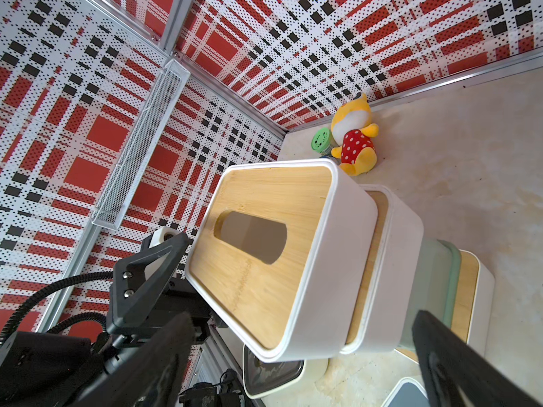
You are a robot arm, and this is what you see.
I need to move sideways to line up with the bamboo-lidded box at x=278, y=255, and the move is 1.5 cm left.
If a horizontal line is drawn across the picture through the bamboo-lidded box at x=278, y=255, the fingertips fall below it.
